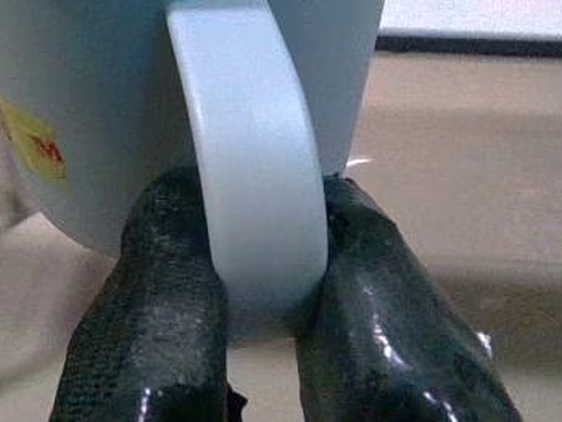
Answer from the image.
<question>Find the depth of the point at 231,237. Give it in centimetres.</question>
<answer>6.5</answer>
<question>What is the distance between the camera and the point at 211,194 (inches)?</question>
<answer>2.6</answer>
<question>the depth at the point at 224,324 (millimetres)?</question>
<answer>64</answer>
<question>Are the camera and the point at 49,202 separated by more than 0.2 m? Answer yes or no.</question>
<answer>no</answer>
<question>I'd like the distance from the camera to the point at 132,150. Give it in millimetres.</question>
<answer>102</answer>
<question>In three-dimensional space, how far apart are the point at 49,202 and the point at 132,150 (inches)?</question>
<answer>1.5</answer>
